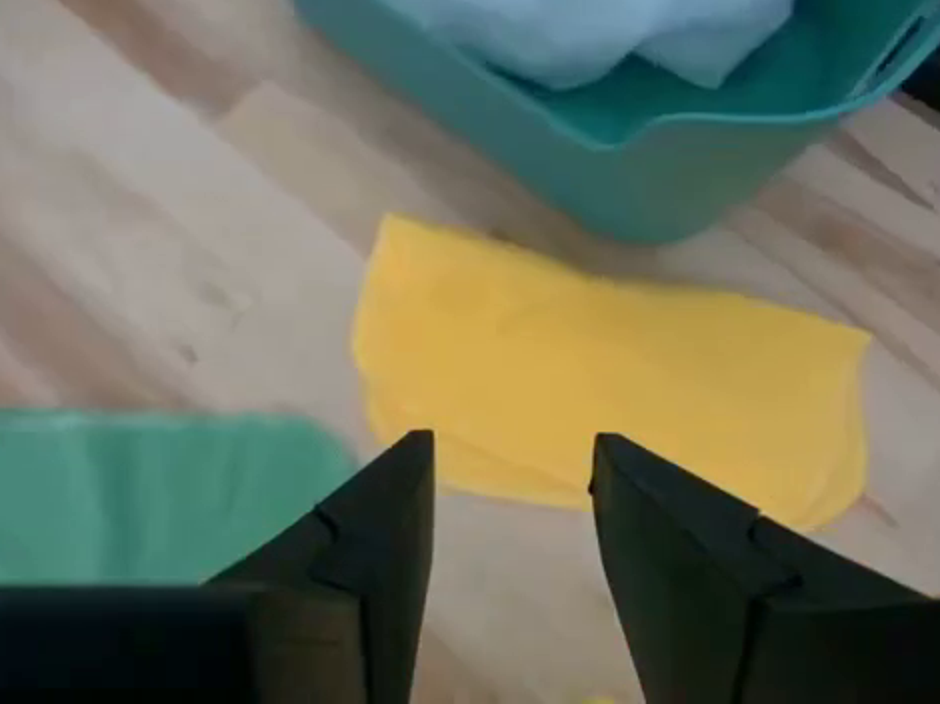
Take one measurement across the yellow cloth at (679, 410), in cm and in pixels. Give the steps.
Physical span ~ 22.0 cm
Endpoints: (355, 336), (864, 453)
Span in the image = sqrt((864 - 355)**2 + (453 - 336)**2) = 522 px
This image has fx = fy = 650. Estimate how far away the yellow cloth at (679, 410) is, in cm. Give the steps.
Depth = focal length * physical span / span in the image = 650 * 22.0 / 522 = 27.4 cm
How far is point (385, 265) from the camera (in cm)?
28.8
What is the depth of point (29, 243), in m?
0.288
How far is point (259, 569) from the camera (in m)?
0.062
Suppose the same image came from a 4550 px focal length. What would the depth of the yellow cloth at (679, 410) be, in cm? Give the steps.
Depth = focal length * physical span / span in the image = 4550 * 22.0 / 522 = 191.8 cm
